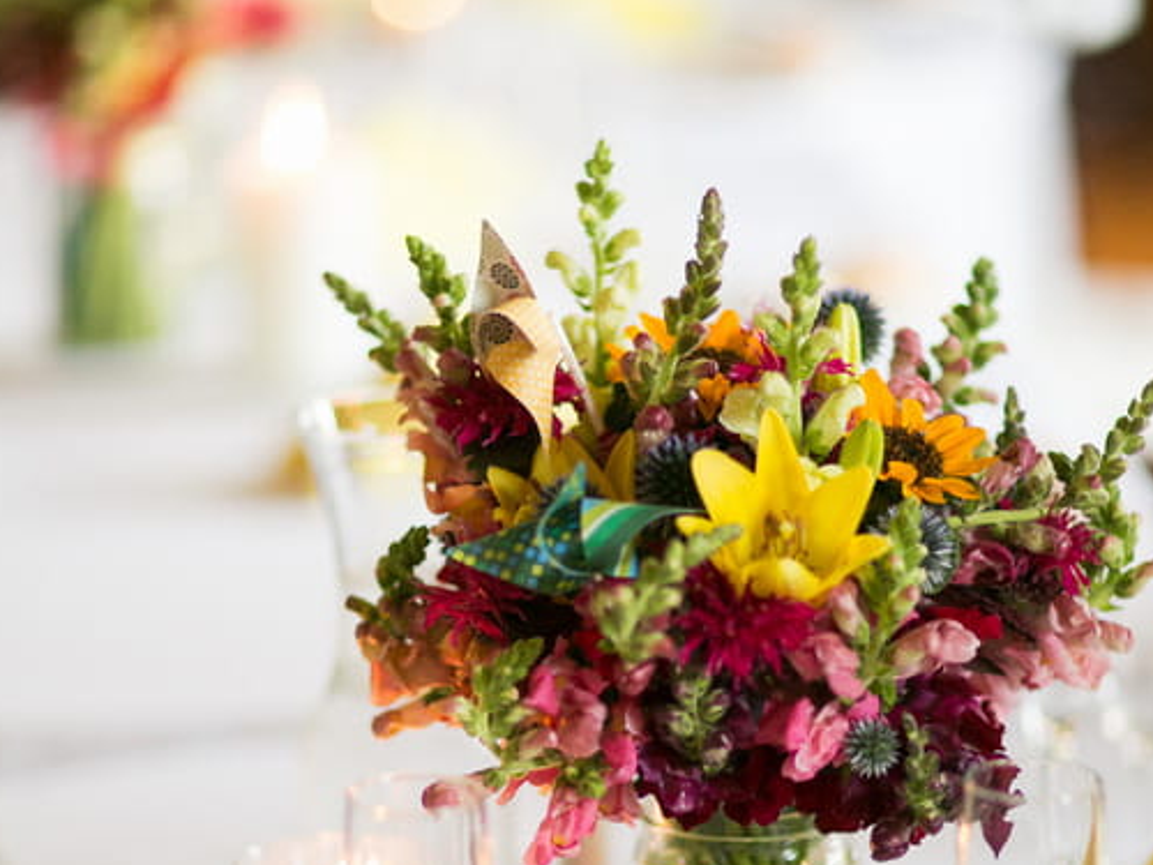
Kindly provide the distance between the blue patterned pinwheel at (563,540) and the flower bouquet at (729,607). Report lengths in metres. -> About 0.06 meters.
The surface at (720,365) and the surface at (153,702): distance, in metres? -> 0.73 meters
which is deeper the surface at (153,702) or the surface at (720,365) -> Probably the surface at (153,702).
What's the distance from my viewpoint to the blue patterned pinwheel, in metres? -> The blue patterned pinwheel sits about 1.30 meters away.
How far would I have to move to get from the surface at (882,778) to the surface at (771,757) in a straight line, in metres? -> I'd say 0.04 meters.
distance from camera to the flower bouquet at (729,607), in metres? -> It's 1.29 meters away.
